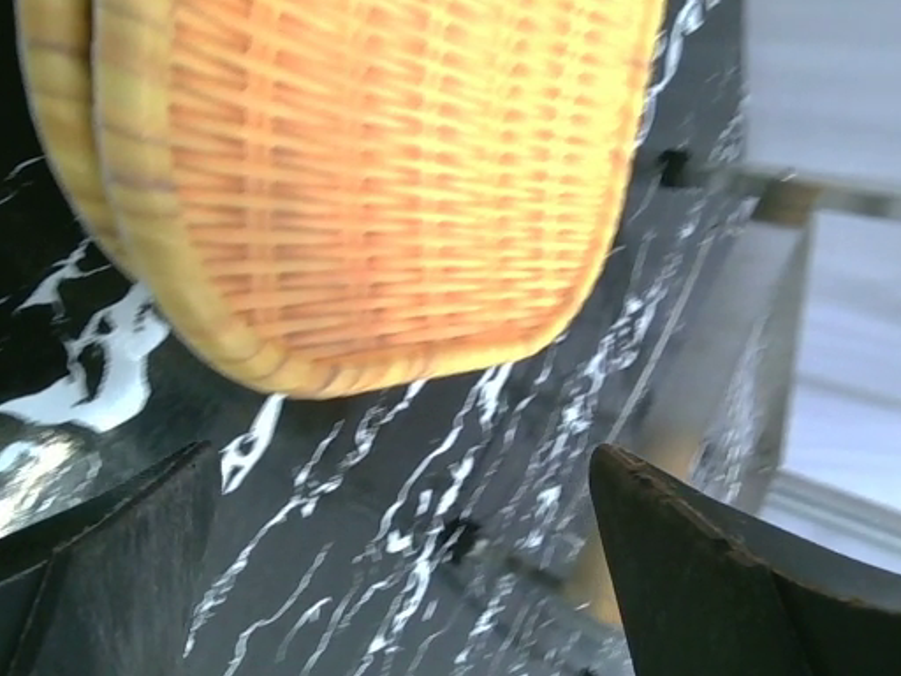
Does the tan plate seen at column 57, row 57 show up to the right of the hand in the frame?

No.

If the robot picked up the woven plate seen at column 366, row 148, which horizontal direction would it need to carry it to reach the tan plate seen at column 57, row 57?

left

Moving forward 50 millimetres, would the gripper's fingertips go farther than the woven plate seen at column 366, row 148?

No.

